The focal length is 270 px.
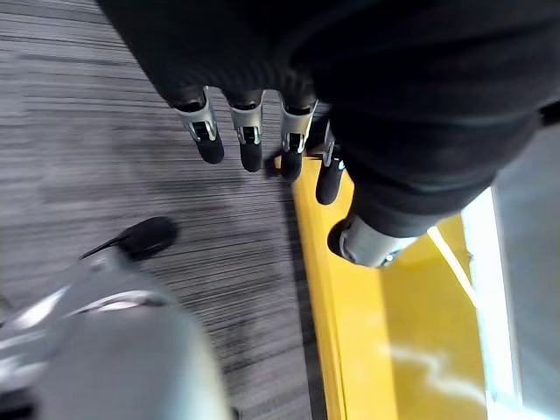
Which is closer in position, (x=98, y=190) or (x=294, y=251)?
(x=98, y=190)

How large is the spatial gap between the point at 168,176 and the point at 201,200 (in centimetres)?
8.1

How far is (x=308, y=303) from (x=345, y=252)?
0.592m

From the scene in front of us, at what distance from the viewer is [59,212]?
18.63 inches

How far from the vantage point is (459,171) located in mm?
65

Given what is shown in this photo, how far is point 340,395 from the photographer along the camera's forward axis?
49.5cm

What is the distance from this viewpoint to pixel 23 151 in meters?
0.455

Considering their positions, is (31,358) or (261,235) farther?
(261,235)

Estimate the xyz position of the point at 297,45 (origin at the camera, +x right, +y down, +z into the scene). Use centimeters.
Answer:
(0.3, -4.1, 6.1)

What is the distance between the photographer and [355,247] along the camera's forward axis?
0.118 m

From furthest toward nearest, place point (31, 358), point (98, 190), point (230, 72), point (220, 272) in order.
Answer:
point (220, 272), point (98, 190), point (31, 358), point (230, 72)

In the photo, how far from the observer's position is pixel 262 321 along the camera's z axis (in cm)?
63.9

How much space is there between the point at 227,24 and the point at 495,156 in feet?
0.233

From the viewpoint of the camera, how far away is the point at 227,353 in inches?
23.60

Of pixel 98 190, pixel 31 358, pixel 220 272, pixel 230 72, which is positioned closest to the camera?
pixel 230 72

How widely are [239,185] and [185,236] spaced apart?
0.166 m

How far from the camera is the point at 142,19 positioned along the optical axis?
6.7 cm

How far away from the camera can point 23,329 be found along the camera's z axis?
0.161 m

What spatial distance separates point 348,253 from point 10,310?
0.590 m

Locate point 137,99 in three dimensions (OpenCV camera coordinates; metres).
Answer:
(-0.290, -0.252, 0.538)

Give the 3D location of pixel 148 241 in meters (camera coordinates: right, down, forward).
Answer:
(-0.267, 0.029, 0.534)

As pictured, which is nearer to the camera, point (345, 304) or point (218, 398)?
point (218, 398)

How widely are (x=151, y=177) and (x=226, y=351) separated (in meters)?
0.399
